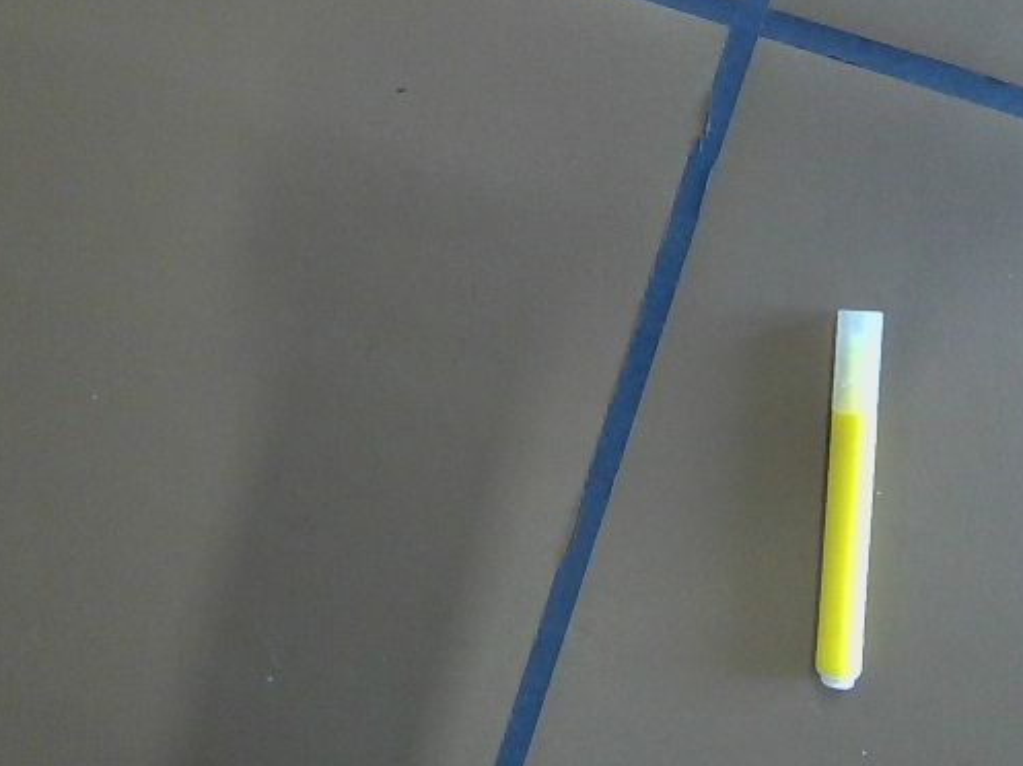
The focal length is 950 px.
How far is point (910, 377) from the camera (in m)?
0.338
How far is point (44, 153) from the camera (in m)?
0.342
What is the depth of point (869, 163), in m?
0.335
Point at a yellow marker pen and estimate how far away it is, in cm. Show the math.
Position in the image: (853, 431)
Endpoints: (837, 688), (860, 312)
Apparent span = √((860 − 837)² + (688 − 312)²) = 377 px
Actual span ≈ 13.4 cm
Distance from the camera = focal length × actual span / apparent span = 950 × 13.4 / 377 = 33.8 cm
